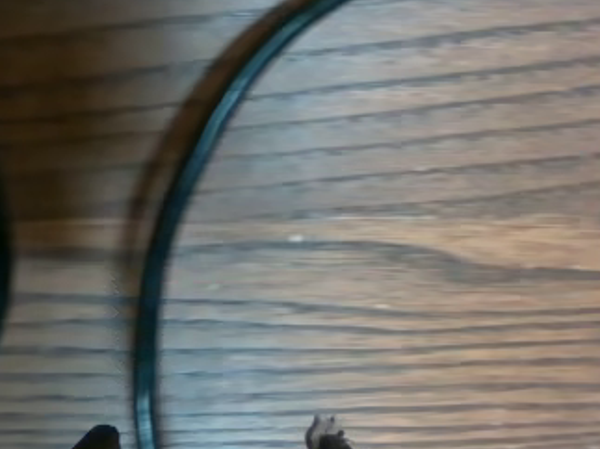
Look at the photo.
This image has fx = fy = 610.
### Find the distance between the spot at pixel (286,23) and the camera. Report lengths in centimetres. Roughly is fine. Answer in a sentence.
From the lens, the spot at pixel (286,23) is about 11 cm away.

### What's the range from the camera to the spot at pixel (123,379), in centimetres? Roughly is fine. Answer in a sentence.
The distance between the lens and the spot at pixel (123,379) is 13 cm.

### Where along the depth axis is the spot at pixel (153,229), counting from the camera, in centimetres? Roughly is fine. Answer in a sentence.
Seen from the camera, the spot at pixel (153,229) lies at a depth of 12 cm.

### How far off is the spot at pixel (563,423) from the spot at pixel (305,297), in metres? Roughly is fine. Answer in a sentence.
In the real scene, the spot at pixel (305,297) and the spot at pixel (563,423) are separated by 0.08 m, point to point.

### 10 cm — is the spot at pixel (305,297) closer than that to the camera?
nope

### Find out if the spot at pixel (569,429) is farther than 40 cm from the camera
nope

